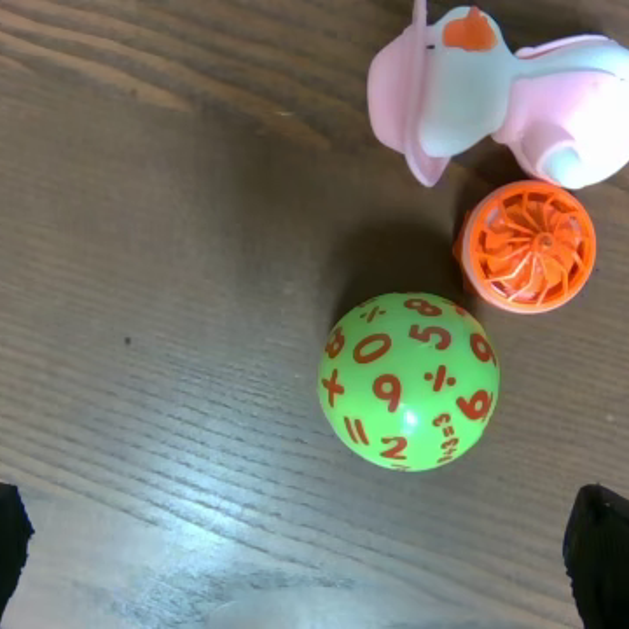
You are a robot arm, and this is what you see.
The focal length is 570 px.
(1) How far must I translate sideways so my jaws align with the green number ball?
Solution: 4.0 centimeters right
(2) What is the forward (approach-axis) distance from the jaw tips to the pink-white duck toy?
Solution: 13.9 centimeters
(3) Which way is the pink-white duck toy, left or right of the gripper jaws?
Solution: right
(4) Distance from the jaw tips to the green number ball along the approach axis?
Solution: 8.4 centimeters
(5) Up or down, and how much, to bring the fingers in line with the pink-white duck toy in the wrist camera picture?
Solution: 5.4 centimeters up
